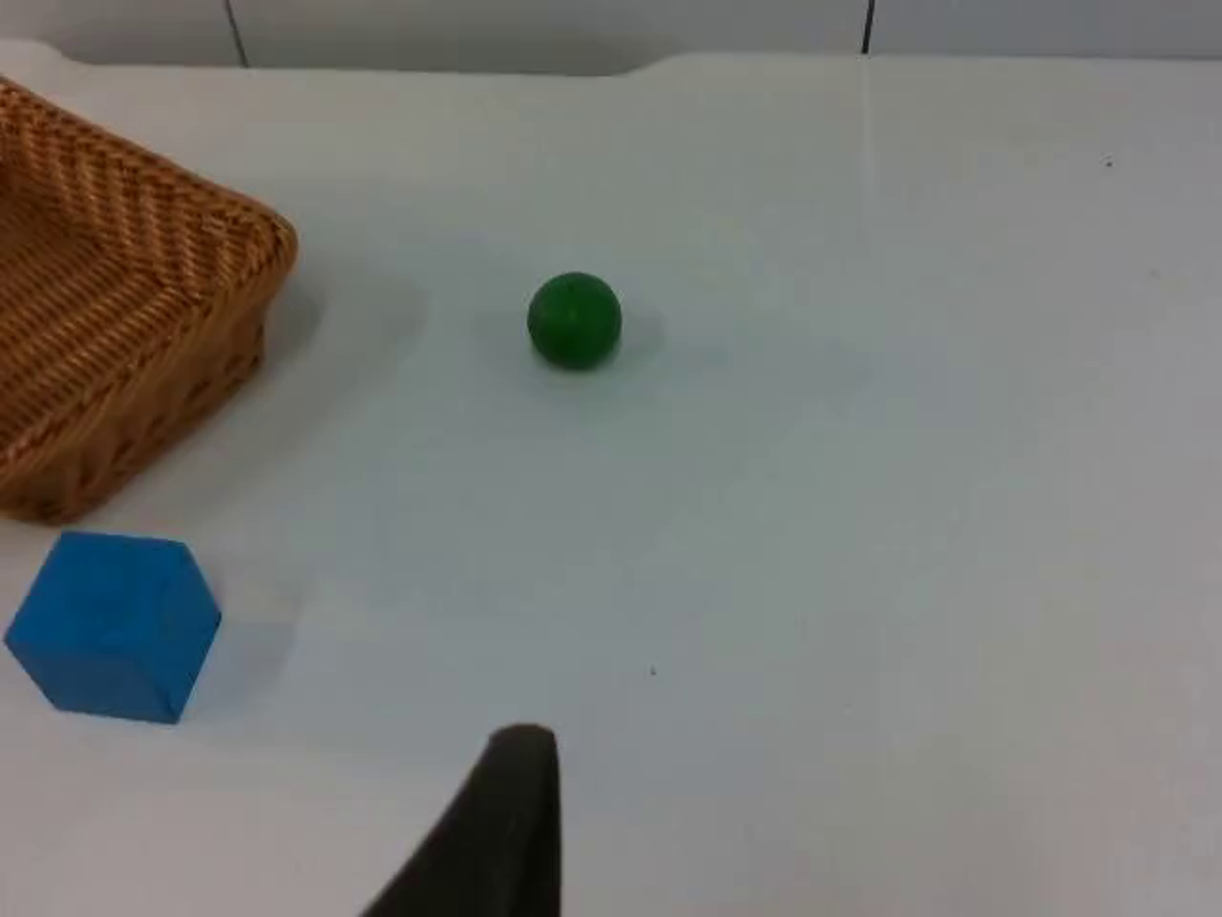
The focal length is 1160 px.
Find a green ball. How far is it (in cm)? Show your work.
Location: (575, 319)
Opposite edges: (574, 274), (574, 369)
Span in the image = 369 - 274 = 95 px
True span: about 4.4 cm
Distance = focal length * true span / span in the image = 1160 * 4.4 / 95 = 53.7 cm
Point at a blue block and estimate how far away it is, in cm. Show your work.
Location: (111, 631)
Opposite edges: (102, 713), (125, 537)
Span in the image = sqrt((125 - 102)^2 + (713 - 537)^2) = 177 px
True span: about 6.7 cm
Distance = focal length * true span / span in the image = 1160 * 6.7 / 177 = 43.9 cm
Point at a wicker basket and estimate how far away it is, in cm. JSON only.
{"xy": [142, 272], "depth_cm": 59.0}
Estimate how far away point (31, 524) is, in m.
0.503
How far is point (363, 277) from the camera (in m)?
0.604
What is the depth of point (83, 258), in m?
0.598
